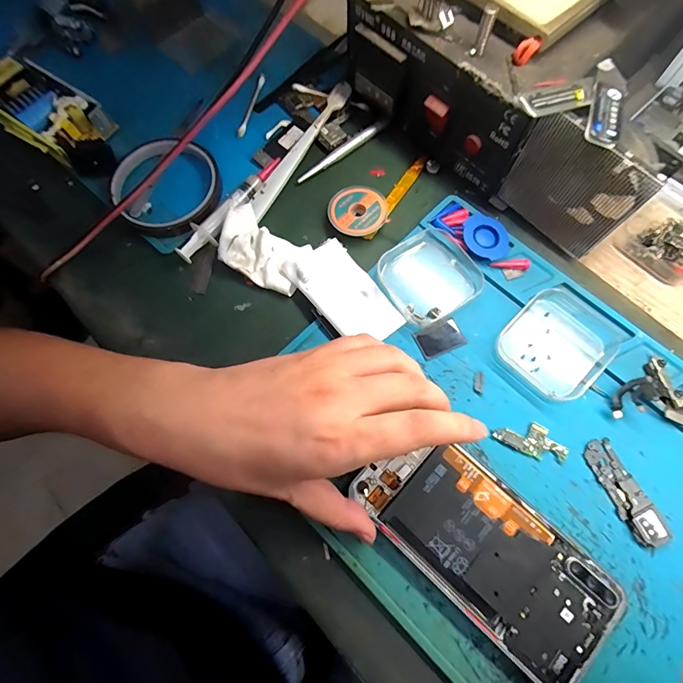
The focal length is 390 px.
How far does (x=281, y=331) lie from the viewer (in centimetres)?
28.6

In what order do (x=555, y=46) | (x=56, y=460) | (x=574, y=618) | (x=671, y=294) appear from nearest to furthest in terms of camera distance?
(x=574, y=618) → (x=555, y=46) → (x=671, y=294) → (x=56, y=460)

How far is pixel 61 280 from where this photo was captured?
0.296 meters

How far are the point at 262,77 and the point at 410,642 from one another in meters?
0.436

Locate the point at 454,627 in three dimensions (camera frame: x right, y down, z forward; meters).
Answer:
(0.064, 0.161, 0.223)

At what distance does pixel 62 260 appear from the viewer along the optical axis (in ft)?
0.965

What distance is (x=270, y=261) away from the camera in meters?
0.296

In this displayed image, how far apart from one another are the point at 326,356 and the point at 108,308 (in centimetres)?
17.6

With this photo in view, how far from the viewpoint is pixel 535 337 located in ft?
0.901

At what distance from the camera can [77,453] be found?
0.969m

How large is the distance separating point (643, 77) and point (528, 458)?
0.355m

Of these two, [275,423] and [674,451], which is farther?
[674,451]

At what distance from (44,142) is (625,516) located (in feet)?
1.612

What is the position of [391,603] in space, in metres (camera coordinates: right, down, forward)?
(0.029, 0.151, 0.227)

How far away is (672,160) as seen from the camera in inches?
8.96

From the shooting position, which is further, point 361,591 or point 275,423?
point 361,591

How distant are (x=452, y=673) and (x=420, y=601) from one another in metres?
0.037

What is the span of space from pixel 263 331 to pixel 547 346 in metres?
0.200

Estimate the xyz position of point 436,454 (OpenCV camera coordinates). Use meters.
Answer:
(0.059, 0.071, 0.245)

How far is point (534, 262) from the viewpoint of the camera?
11.45 inches

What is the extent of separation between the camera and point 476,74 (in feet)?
0.800

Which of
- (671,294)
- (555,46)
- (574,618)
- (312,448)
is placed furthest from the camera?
(671,294)

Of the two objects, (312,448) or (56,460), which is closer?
(312,448)
